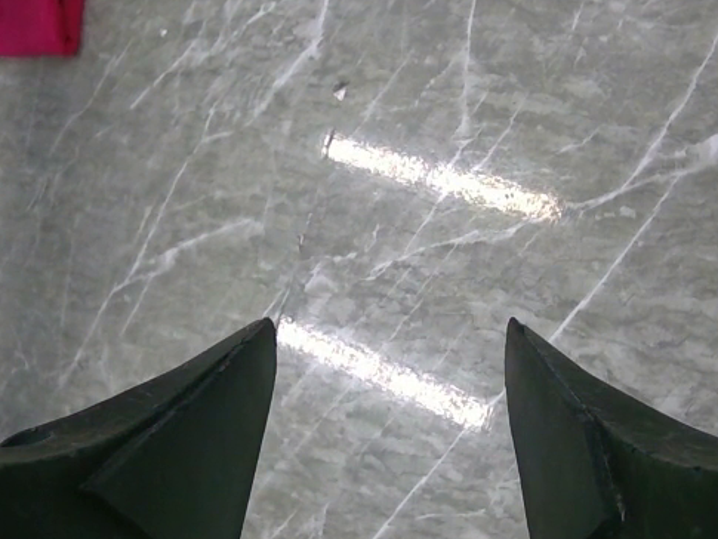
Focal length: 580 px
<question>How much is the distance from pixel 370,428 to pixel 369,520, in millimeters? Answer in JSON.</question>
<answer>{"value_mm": 60}</answer>
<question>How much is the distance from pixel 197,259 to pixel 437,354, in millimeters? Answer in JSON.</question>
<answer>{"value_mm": 203}</answer>
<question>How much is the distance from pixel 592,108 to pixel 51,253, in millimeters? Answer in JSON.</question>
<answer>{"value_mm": 462}</answer>
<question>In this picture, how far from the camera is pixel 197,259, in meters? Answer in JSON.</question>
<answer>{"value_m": 0.453}</answer>
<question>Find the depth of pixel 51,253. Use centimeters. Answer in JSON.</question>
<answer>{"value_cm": 53.3}</answer>
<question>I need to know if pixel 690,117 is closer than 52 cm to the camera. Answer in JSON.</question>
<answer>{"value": true}</answer>
